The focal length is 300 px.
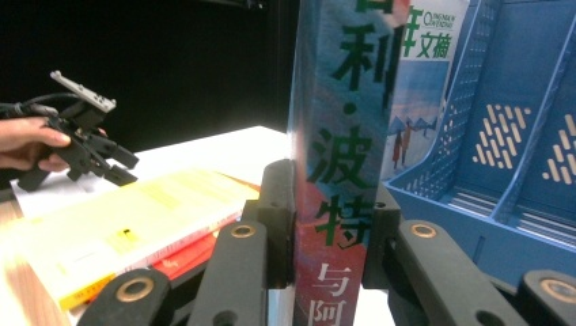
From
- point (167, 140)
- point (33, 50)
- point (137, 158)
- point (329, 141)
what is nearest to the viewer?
point (329, 141)

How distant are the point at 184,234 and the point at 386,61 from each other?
11.16 inches

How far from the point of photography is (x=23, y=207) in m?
0.380

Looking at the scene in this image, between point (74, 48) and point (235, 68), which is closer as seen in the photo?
point (74, 48)

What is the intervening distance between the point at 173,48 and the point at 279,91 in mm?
578

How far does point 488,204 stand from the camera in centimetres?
41.6

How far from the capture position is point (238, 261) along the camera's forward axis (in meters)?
0.062

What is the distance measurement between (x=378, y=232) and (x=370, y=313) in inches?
7.93

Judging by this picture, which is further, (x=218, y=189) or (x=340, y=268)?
(x=218, y=189)

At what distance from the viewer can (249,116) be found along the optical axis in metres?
1.695

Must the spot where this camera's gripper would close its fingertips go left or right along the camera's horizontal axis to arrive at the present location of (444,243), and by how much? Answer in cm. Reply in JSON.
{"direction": "right", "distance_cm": 2.8}

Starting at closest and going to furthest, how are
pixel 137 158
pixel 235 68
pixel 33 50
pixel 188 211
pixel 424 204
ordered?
pixel 424 204
pixel 188 211
pixel 137 158
pixel 33 50
pixel 235 68

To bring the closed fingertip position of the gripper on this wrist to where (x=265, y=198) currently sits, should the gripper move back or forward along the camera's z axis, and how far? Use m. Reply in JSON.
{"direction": "back", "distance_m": 0.032}

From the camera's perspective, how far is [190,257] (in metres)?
0.285

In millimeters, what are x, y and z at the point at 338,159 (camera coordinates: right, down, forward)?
(11, -1, 63)

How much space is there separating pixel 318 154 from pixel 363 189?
0.014 meters

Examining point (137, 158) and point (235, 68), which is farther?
point (235, 68)

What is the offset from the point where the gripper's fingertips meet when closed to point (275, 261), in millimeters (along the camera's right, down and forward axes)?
(-12, 18, -33)

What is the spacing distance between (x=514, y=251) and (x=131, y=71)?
1.337 meters

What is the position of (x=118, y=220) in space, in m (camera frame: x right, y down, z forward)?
(-0.178, 0.059, 0.310)

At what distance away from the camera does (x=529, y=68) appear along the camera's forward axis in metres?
0.367

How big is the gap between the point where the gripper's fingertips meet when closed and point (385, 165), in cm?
29.7

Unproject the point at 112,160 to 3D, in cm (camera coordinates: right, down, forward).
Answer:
(-29.4, -0.6, 49.3)

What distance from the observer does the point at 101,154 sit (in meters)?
0.464

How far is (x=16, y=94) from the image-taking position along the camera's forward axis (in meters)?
0.954

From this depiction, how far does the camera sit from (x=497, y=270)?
21.4 cm

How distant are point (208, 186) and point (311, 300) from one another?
1.082ft
